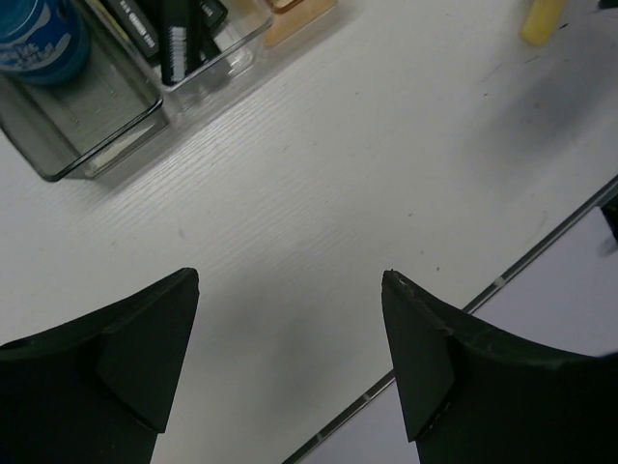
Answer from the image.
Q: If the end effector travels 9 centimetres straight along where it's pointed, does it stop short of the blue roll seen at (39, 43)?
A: yes
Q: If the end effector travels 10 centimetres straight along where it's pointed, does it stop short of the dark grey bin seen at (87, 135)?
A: yes
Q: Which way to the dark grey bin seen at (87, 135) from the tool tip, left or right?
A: Left, I think.
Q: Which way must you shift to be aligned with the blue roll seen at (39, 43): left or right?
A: Confirmed: left.
